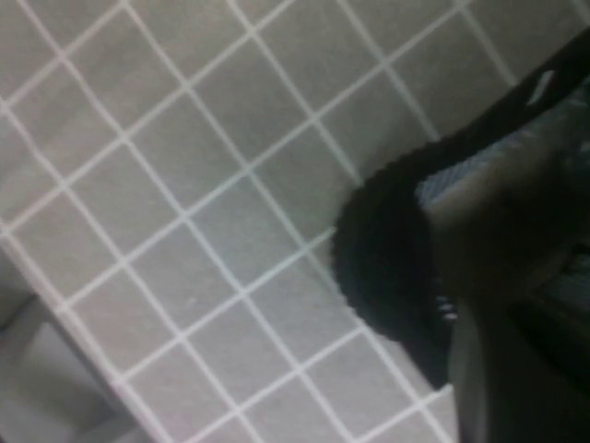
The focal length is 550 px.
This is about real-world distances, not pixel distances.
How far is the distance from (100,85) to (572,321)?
232 millimetres

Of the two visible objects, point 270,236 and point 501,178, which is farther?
point 270,236

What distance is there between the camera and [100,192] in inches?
10.70

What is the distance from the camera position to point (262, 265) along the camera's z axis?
0.885 feet

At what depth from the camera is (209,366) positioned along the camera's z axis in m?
0.280

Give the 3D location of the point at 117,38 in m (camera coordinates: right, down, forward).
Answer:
(-0.079, -0.088, 0.260)

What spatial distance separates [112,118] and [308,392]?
16.4 cm

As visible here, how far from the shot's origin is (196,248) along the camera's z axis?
0.891ft

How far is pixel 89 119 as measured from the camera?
267mm

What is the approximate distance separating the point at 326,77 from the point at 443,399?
164 millimetres

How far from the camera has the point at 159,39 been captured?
25.9cm

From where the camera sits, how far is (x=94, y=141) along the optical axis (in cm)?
26.8

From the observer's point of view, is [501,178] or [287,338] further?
[287,338]

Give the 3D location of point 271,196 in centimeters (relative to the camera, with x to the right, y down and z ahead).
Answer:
(-0.7, -1.5, 26.4)

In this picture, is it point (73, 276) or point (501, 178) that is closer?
point (501, 178)

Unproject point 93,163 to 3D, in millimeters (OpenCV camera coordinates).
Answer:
(-94, -31, 270)

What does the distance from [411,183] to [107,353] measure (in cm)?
17.3

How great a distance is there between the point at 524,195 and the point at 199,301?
0.517 feet

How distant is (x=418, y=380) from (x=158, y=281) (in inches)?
5.39

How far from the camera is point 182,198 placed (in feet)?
0.881

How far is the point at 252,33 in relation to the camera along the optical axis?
0.834 ft
